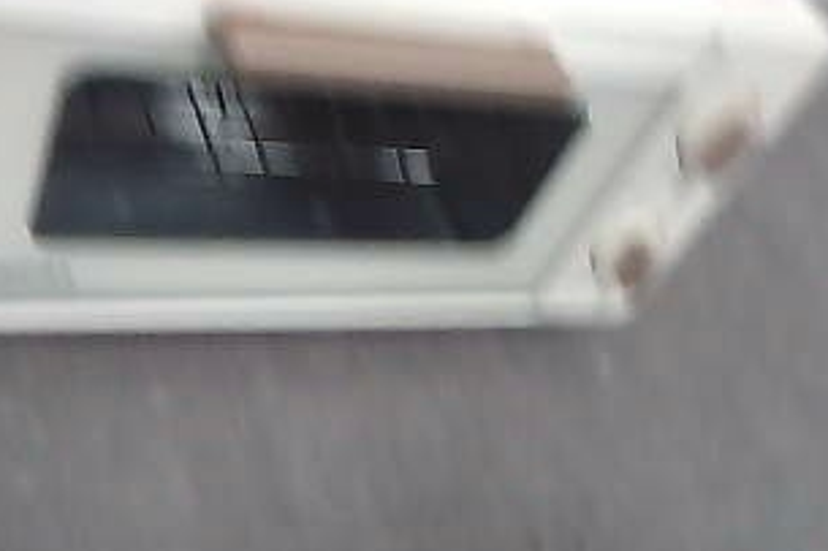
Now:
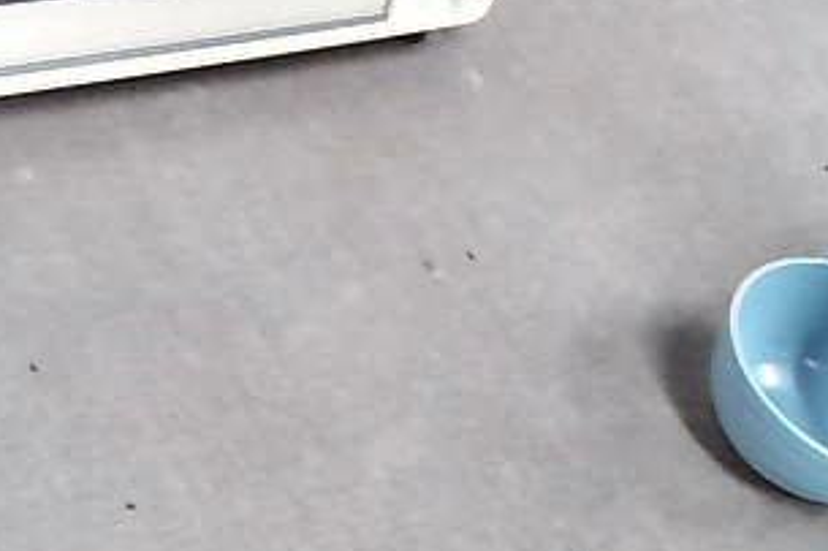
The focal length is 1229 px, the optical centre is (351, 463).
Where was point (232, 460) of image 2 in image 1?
out of view
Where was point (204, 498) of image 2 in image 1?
out of view
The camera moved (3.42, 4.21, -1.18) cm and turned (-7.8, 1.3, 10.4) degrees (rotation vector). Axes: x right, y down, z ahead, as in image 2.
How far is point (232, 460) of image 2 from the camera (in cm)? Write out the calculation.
In image 1: out of view, so can't triangulate
Depth: about 48.8 cm
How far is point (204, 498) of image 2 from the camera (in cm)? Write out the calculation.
In image 1: out of view, so can't triangulate
Depth: about 47.5 cm
